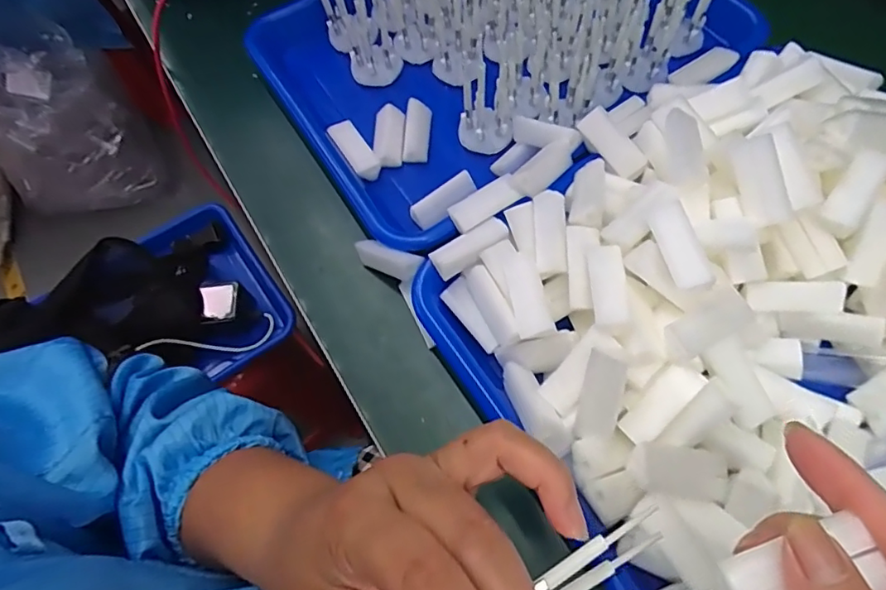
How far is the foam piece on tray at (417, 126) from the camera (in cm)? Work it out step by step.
Edge pixels: (418, 99), (414, 163)
True size ≈ 4.5 cm
Apparent size = √((418 - 414)² + (163 - 99)²) = 64 px
Focal length ≈ 540 px
Distance from the camera = focal length × true size / apparent size = 540 × 4.5 / 64 = 38.0 cm
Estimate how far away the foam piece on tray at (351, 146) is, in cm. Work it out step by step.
Edge pixels: (336, 123), (376, 179)
True size ≈ 4.8 cm
Apparent size = √((376 - 336)² + (179 - 123)²) = 69 px
Distance from the camera = focal length × true size / apparent size = 540 × 4.8 / 69 = 37.6 cm
